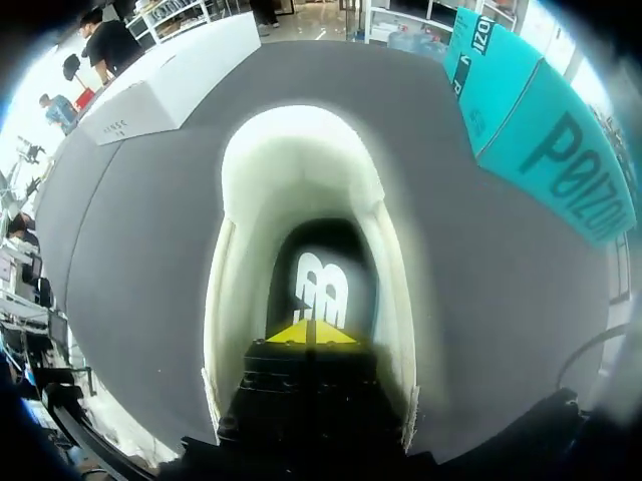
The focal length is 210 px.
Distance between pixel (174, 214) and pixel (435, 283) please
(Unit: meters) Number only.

0.247

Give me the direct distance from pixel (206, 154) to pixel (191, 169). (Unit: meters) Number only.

0.024

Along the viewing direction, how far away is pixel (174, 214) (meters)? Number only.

0.180

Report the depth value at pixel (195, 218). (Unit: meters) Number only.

0.176

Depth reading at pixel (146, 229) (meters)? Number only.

0.180

